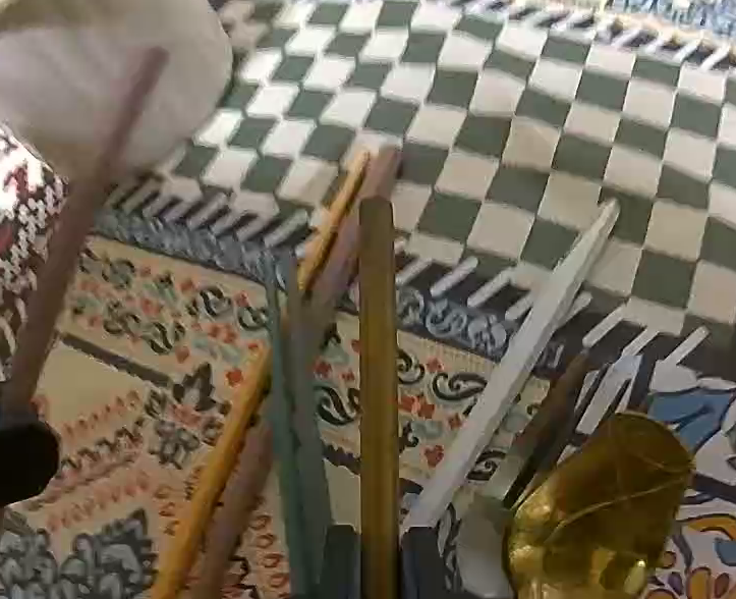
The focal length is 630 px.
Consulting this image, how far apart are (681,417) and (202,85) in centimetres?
17.8

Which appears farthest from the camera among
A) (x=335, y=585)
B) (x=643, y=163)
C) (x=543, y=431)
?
(x=643, y=163)

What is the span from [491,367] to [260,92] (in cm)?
12.7

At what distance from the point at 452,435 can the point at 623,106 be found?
0.11 meters

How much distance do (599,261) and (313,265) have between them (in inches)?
2.98

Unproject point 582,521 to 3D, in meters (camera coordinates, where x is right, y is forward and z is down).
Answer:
(0.044, 0.118, 0.044)

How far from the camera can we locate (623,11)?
0.626ft

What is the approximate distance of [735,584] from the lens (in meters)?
0.11

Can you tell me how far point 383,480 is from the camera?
117 mm

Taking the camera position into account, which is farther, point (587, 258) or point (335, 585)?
point (587, 258)

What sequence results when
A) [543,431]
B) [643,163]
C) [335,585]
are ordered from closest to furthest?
1. [335,585]
2. [543,431]
3. [643,163]

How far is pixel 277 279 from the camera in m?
0.17

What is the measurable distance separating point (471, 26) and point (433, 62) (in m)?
0.02

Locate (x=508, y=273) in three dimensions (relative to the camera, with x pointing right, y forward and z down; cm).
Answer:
(3.6, 15.9, -0.7)

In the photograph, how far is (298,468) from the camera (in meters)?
0.15

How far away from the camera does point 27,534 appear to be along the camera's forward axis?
16.1cm

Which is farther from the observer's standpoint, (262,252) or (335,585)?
(262,252)

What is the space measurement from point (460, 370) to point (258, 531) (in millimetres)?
64

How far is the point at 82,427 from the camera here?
171 mm

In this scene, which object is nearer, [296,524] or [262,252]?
[296,524]

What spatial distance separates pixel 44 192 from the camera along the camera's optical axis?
22.1 cm

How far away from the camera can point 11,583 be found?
0.510ft

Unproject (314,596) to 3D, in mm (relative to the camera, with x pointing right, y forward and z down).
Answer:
(-8, 87, 44)
